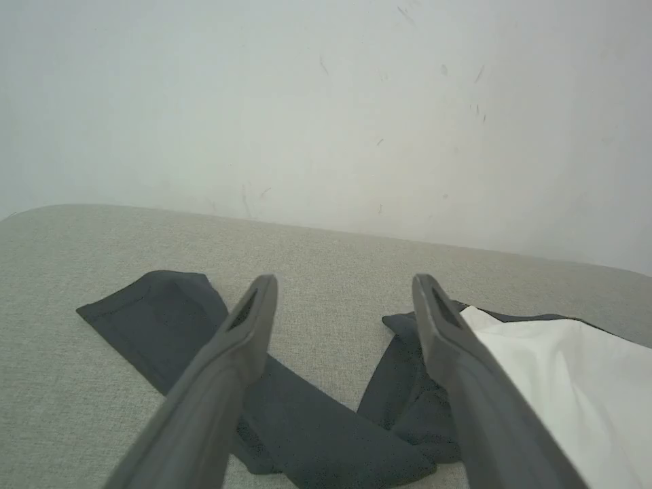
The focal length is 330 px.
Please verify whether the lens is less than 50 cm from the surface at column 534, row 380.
yes
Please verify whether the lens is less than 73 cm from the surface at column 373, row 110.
yes
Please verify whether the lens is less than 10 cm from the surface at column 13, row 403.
no
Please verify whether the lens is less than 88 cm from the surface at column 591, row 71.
yes
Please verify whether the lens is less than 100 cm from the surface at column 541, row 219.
yes
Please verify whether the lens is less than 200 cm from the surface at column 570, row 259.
yes
